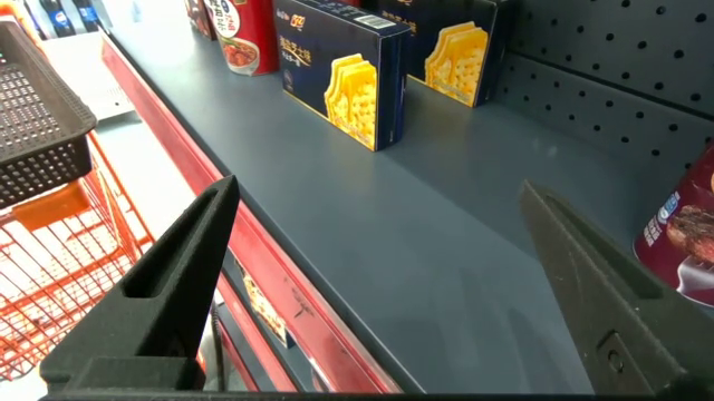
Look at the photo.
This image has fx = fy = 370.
The distance separating the dark red container at [686, 245] and the surface at [331, 346] is roughly 0.238m.
The z-distance from the camera to the dark red container at [686, 245] is 0.234m.
When the surface at [181, 71] and the surface at [696, 207] are compared by distance to the camera, the closer is the surface at [696, 207].
Going straight from the surface at [633, 131] to the surface at [94, 361] covers 0.404m.
From where the picture was taken, the surface at [659, 246] is about 0.247m away.
The depth of the surface at [331, 346] exceeds that of the surface at [94, 361] by 0.174m.
Comparing how far the surface at [633, 131] and the surface at [191, 334] are from the camera, the farther is the surface at [633, 131].
The distance separating the surface at [659, 246] and the surface at [696, 207] is roughly 0.037m.
